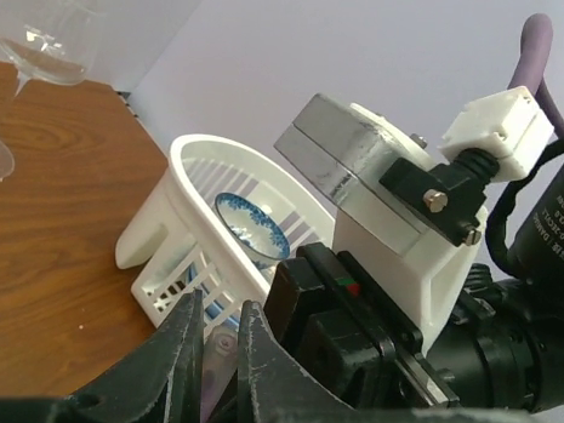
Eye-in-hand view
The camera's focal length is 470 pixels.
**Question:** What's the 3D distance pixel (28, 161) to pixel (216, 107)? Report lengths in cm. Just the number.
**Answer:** 38.2

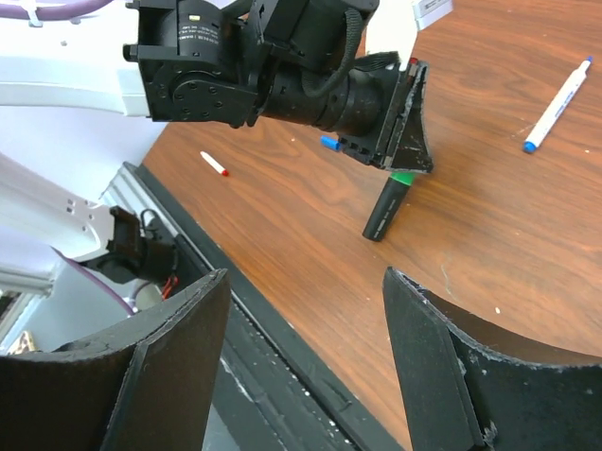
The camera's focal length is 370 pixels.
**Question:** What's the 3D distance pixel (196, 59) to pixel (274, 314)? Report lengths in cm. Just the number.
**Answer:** 32.5

